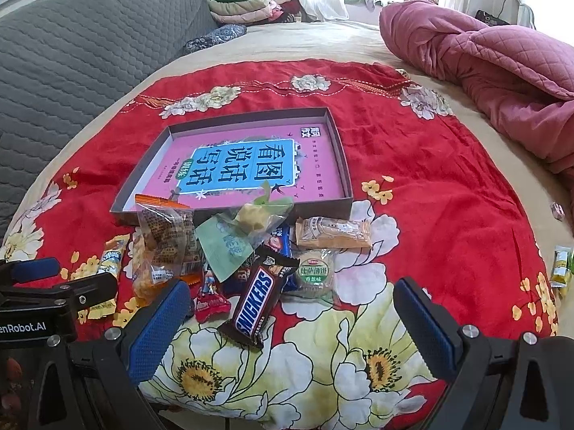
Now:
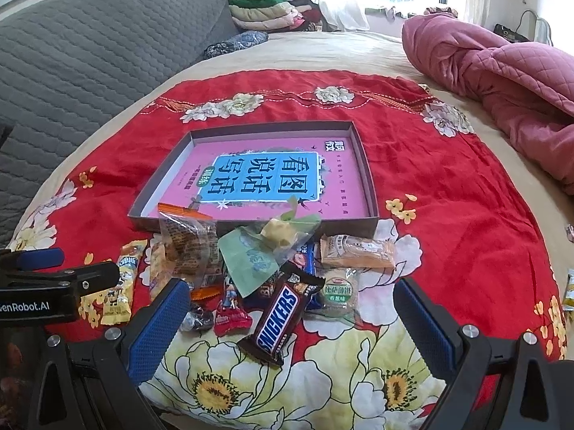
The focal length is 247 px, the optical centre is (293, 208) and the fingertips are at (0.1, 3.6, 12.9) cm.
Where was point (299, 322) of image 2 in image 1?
[276, 304]
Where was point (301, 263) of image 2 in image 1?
[276, 246]
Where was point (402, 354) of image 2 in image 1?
[383, 334]
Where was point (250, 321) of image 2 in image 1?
[229, 306]
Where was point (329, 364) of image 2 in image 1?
[309, 346]
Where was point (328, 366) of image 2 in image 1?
[308, 348]
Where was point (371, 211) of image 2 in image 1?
[346, 193]
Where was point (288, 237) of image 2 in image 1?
[261, 221]
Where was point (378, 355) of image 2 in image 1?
[358, 335]
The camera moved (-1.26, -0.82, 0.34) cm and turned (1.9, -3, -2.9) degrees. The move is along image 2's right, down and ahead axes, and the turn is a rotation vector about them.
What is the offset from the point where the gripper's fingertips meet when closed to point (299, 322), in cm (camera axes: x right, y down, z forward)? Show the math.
Match in image 1: (276, 304)
Lens distortion: too large to triangulate
Estimated depth ≈ 18.3 cm
Right of the camera ≈ 0.5 cm
Down from the camera ≈ 9.1 cm
From the fingertips = (right, down, depth) − fingertips = (0.5, 9.1, 18.3) − (0.1, 3.6, 12.9) = (0.4, 5.5, 5.4) cm
Is that point where the fingertips would close? no
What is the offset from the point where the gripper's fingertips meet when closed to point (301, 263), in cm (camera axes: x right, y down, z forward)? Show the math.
Match in image 1: (276, 246)
Lens distortion: small
Corrected for the turn = (276, 246) rotated by (-1.9, 3, 2.9) degrees = (287, 254)
Parallax in x = 287 − 301 = -14 px
Pixels from centre = 287 − 293 = -6 px
Depth = (focal length × move right − pixels from centre × move ahead) ÷ parallax = (247 × (-1.26) − (-6) × 0.34) ÷ (-14) = (-311.22 − (-2.04)) ÷ (-14) = -309.18 ÷ (-14) = 22.1 cm
Right of the camera = (x − centre x) × depth ÷ focal length = (301 − 293) × 22.1 ÷ 247 = 0.7 cm
Down from the camera = (y − centre y) × depth ÷ focal length = (263 − 208) × 22.1 ÷ 247 = 4.9 cm
From the fingertips = (right, down, depth) − fingertips = (0.7, 4.9, 22.1) − (0.1, 3.6, 12.9) = (0.6, 1.3, 9.2) cm
Is that point where the fingertips would close? no
